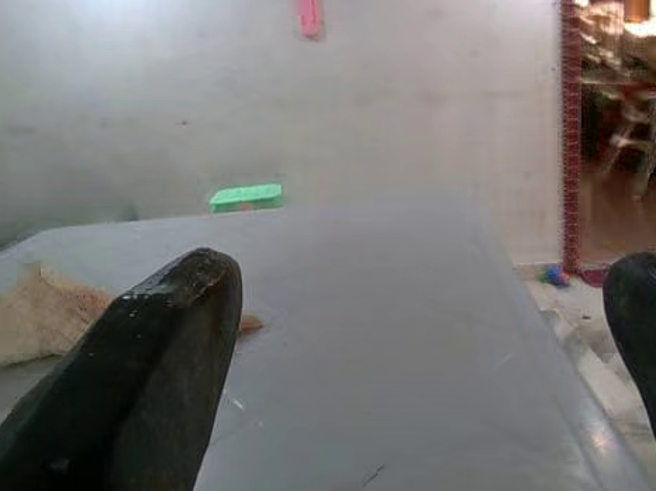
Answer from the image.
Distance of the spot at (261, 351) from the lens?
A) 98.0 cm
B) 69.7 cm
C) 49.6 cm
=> C) 49.6 cm
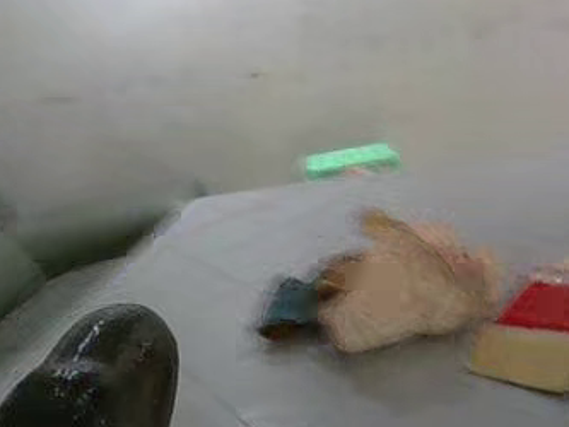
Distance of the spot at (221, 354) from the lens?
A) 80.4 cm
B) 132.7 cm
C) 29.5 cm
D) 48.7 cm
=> D) 48.7 cm
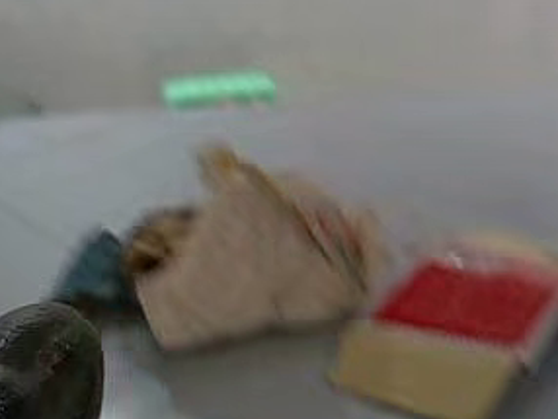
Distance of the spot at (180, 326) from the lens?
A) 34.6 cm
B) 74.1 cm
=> A) 34.6 cm
